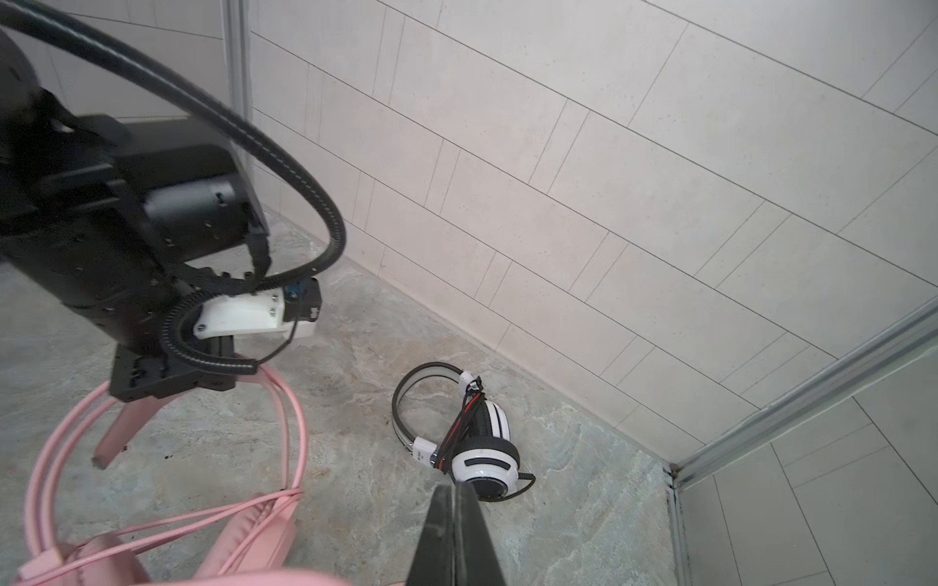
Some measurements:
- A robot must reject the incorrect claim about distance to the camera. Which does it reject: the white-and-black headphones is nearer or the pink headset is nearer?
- the white-and-black headphones is nearer
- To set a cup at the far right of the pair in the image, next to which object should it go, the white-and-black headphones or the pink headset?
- the white-and-black headphones
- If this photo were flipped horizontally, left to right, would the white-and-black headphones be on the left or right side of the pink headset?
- left
